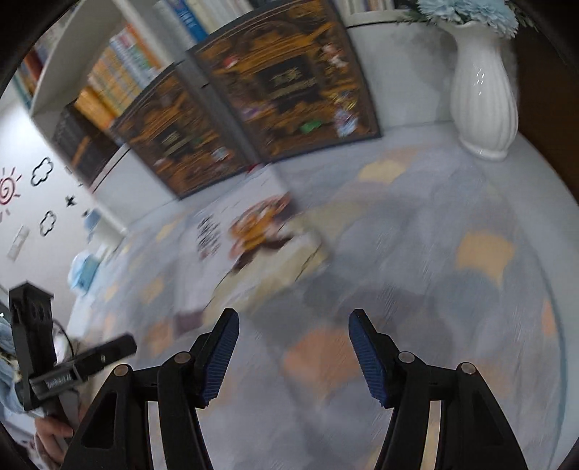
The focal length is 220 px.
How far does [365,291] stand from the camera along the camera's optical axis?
0.154 meters

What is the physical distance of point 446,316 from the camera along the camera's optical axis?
118 mm

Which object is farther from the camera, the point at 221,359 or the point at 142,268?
the point at 142,268

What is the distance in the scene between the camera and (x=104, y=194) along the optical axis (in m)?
0.443

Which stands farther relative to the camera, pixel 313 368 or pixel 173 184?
pixel 173 184

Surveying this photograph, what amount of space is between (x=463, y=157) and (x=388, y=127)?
0.128m

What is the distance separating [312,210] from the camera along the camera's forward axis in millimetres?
230

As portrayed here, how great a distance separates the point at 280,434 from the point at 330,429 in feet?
0.114

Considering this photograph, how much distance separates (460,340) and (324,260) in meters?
0.124

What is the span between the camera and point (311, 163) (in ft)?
0.957

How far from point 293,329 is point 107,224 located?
2.078 ft

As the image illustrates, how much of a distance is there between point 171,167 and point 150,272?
20.3 cm

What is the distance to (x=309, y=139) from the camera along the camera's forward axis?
287mm

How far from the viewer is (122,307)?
0.297 m

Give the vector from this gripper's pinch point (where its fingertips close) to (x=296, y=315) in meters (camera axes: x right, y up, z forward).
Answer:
(0.003, -0.008, 0.037)

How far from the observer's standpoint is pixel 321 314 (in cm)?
15.9

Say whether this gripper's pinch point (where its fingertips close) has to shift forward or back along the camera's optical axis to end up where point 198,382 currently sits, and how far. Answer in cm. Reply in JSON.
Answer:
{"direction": "back", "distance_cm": 5.5}

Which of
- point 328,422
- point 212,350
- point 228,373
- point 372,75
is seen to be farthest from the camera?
point 372,75

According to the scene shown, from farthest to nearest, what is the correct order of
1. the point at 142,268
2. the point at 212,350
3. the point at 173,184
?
1. the point at 173,184
2. the point at 142,268
3. the point at 212,350

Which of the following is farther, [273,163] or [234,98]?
[273,163]

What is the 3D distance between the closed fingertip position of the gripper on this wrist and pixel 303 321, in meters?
0.035

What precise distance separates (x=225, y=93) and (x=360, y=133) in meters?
0.195

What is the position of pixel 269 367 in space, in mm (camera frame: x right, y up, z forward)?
(-16, -82, 150)

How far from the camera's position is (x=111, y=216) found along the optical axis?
502 mm

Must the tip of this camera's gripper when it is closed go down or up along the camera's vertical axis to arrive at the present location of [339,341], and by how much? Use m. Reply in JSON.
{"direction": "down", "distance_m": 0.021}

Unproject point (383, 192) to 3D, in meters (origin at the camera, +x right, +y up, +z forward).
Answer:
(0.092, 0.065, 0.207)

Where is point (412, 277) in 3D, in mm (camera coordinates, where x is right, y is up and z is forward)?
(87, -15, 144)
